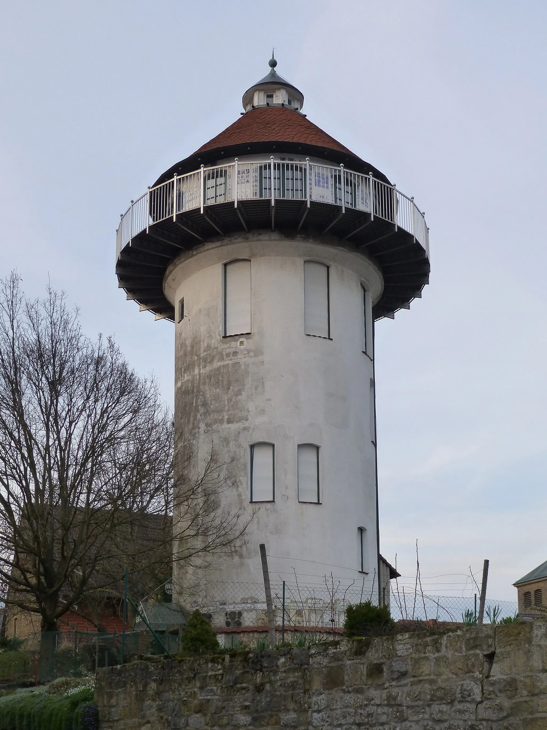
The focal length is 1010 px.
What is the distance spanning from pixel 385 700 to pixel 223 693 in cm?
294

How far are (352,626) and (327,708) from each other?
1.76 meters

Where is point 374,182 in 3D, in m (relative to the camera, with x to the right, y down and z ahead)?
(2.53, -4.59, 25.38)

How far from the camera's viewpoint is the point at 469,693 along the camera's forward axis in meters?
10.0

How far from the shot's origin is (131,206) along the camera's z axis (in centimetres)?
2634

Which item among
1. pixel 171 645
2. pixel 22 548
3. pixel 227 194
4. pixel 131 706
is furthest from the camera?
pixel 227 194

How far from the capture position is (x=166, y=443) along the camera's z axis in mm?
24297

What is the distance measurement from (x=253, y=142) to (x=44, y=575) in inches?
451

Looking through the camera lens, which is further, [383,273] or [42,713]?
[383,273]

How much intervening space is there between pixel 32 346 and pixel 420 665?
14.3 metres

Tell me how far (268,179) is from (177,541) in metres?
9.10

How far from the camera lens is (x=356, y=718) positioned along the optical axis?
36.9 ft

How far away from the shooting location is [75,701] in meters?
15.4

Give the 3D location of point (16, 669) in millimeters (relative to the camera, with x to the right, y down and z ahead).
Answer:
(-5182, 6134, 20344)

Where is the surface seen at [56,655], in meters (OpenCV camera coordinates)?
(-4.06, 5.43, 18.92)

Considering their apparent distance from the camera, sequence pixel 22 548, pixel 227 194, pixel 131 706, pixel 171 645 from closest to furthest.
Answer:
1. pixel 131 706
2. pixel 171 645
3. pixel 22 548
4. pixel 227 194

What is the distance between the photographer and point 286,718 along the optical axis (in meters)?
12.1

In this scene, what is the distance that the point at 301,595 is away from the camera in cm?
2241

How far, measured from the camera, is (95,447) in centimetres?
2195

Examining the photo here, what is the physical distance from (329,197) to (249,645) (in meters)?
13.2

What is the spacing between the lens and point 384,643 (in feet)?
36.4

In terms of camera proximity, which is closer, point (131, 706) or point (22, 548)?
point (131, 706)

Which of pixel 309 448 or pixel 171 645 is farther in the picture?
pixel 309 448
